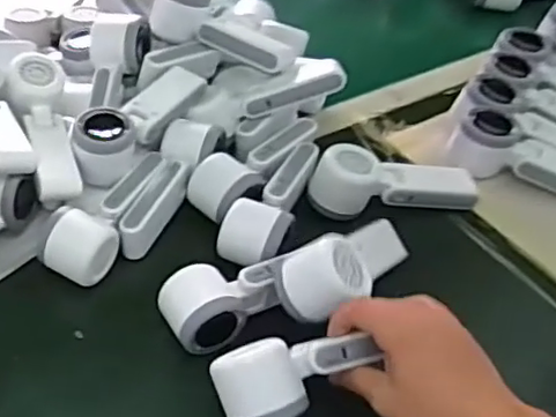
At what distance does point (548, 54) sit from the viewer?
0.90m

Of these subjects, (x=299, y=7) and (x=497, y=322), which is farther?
(x=299, y=7)

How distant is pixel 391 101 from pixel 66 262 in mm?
455

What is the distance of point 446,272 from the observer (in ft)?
2.30

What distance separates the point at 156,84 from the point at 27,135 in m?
0.15

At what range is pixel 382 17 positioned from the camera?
3.919ft

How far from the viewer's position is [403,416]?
47.6cm

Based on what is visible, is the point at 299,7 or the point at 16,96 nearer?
the point at 16,96

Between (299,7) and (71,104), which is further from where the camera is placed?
(299,7)

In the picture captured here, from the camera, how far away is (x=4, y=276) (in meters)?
0.58

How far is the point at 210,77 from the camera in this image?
30.94 inches

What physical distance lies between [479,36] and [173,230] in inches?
24.24

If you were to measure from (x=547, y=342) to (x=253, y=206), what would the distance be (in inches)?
10.82

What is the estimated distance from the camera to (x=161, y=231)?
2.114 ft

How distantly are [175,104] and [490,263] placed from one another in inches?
13.15

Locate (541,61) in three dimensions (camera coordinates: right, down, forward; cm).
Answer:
(28.3, -15.8, 89.1)

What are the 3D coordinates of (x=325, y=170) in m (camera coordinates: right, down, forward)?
(0.040, -0.034, 0.692)

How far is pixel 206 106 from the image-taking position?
73.1cm

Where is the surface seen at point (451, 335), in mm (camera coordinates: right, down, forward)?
(112, 87, 493)

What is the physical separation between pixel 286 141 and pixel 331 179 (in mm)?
70

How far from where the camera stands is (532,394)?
0.64 m
